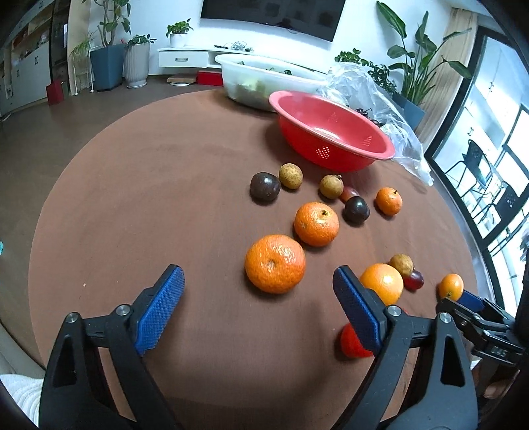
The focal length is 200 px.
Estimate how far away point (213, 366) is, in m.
0.098
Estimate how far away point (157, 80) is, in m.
1.784
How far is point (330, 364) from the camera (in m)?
0.109
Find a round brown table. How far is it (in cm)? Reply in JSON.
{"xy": [139, 198], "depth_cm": 17.0}
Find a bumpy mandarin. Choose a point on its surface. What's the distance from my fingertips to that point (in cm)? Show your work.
Where the fingertips would meet: at (257, 265), depth ≈ 13.1 cm
Bumpy mandarin: at (274, 263), depth ≈ 12.2 cm
Forward = object depth - fingertip depth = 12.2 - 13.1 = -0.9 cm
Right of the fingertips ≈ 1.0 cm
Down from the fingertips ≈ -0.4 cm
Total distance = sqrt(forward^2 + right^2 + down^2) = sqrt((-0.9)^2 + 1.0^2 + (-0.4)^2) = 1.4 cm
